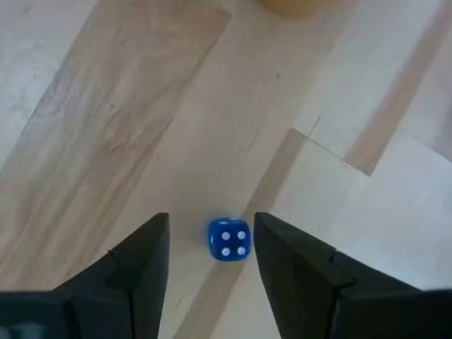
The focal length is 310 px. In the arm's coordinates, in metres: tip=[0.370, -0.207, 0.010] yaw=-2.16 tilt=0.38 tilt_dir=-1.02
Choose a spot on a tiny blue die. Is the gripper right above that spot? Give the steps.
Tiny blue die: at (228, 240)
Where the gripper would land: (205, 215)
Offset right in the picture ≈ 0.006 m
Offset up in the picture ≈ -0.008 m
Picture right, in the arm's axes = (cos(yaw), sin(yaw)) = (cos(-2.16), sin(-2.16)) = (-0.556, -0.831)
Picture up, in the arm's axes = (-sin(yaw), cos(yaw)) = (0.831, -0.556)
Move = offset right · picture right + offset up · picture up = 0.006 · (-0.556, -0.831) + (-0.008) · (0.831, -0.556) = (-0.010, -0.001) m
New position = tip + move = (0.370, -0.207) + (-0.010, -0.001) = (0.360, -0.208) m
Length of the move = √((-0.010)² + (-0.001)²) = 0.010 m
Lined up (within 0.02 m)? 0.010 < 0.02, so yes
